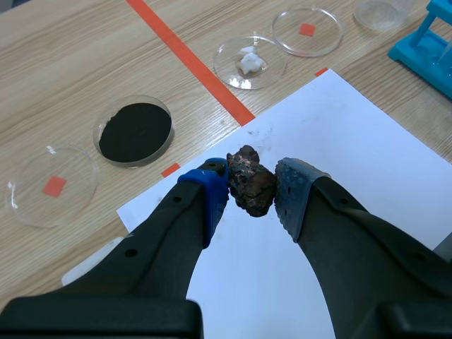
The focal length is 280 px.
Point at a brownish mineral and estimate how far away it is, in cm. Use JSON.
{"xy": [251, 181], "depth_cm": 11.8}
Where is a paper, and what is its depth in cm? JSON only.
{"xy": [255, 287], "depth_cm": 24.1}
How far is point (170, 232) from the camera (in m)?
0.08
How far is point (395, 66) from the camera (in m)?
0.34
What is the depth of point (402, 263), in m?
0.07
